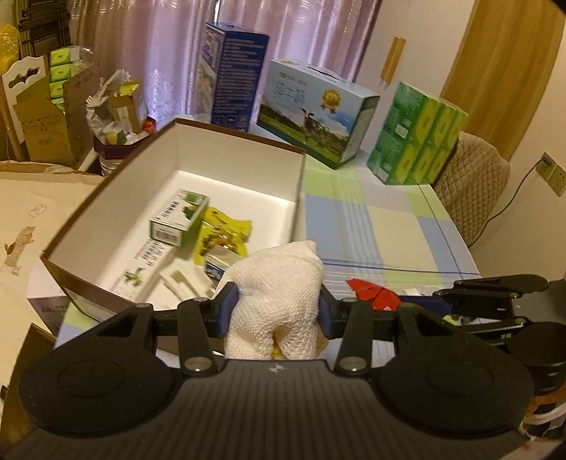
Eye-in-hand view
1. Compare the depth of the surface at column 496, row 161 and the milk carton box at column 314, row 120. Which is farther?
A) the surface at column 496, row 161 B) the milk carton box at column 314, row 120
A
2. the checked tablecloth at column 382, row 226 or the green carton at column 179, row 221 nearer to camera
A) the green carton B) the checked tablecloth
A
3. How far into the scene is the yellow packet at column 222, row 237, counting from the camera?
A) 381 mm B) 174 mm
A
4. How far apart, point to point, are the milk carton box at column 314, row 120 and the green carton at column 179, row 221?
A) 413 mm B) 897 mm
A
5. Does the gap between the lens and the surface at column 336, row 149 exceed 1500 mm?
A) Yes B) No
B
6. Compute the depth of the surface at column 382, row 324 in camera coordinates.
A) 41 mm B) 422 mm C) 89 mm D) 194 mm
C
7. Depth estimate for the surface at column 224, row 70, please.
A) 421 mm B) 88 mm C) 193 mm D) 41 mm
A
